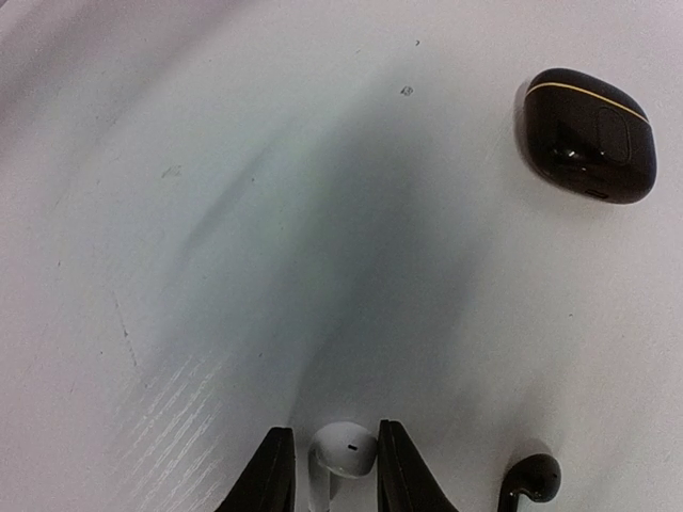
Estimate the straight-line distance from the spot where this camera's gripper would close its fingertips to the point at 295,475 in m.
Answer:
0.016

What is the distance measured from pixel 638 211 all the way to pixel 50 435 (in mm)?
241

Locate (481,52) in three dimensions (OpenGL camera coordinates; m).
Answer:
(0.059, 0.082, -0.124)

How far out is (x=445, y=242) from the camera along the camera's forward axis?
0.108 m

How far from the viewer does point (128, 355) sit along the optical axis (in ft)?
0.344

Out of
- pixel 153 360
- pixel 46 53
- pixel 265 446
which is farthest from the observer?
pixel 46 53

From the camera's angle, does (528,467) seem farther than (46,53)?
No

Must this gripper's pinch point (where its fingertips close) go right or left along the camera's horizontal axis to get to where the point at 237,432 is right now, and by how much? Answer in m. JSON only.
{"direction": "left", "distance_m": 0.028}

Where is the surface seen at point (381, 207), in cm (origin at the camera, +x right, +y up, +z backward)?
(1.5, 1.5, -11.1)

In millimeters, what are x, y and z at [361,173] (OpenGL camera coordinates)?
(9, 26, -114)

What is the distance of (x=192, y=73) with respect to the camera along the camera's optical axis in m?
0.127

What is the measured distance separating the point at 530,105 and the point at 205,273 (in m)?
0.120

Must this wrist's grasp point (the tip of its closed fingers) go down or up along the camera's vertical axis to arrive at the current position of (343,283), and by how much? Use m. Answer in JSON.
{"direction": "up", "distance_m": 0.044}

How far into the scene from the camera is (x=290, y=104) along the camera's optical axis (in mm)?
121

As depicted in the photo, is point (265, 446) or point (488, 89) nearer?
point (265, 446)

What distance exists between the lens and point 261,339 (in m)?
0.104

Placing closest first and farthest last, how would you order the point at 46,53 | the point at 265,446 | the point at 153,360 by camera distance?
the point at 265,446 < the point at 153,360 < the point at 46,53

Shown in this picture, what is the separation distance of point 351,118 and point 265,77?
3.8 cm

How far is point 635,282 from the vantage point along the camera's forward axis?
0.334 feet

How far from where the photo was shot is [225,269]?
0.109 m

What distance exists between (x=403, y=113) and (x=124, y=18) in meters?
0.153

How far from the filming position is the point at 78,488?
0.095m

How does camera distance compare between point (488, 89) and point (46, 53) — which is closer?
point (488, 89)

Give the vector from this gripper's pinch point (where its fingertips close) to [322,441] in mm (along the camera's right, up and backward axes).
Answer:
(-3, -1, -3)

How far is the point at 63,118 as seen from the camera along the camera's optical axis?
0.419 ft

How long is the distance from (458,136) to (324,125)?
46mm

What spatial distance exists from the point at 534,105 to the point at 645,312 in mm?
85
